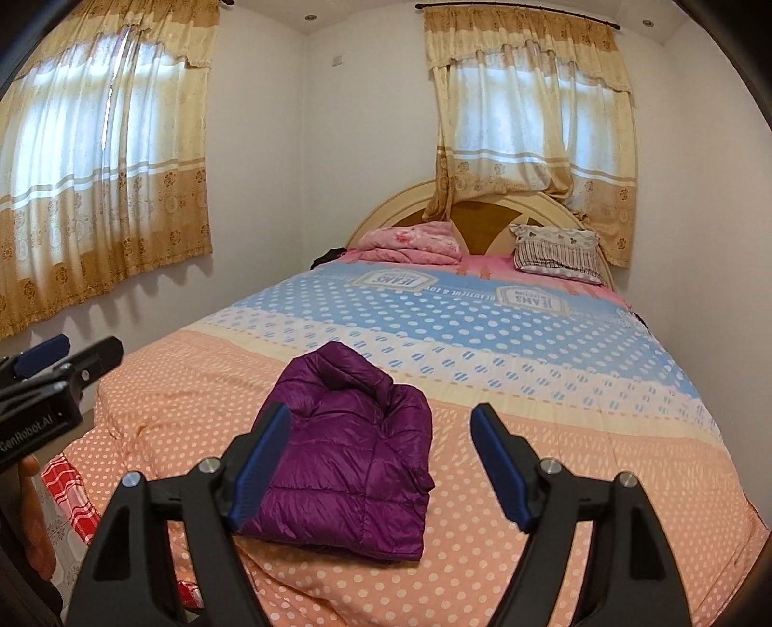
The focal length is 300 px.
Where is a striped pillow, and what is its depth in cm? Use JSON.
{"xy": [553, 251], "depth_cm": 144.3}
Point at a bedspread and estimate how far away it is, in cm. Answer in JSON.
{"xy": [572, 373], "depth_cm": 58.2}
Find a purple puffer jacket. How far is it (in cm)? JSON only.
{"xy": [352, 482], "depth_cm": 27.1}
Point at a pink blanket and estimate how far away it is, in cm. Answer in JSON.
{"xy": [427, 244], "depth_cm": 155.4}
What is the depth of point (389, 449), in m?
0.32
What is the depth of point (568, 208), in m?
1.51
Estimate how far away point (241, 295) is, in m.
1.98
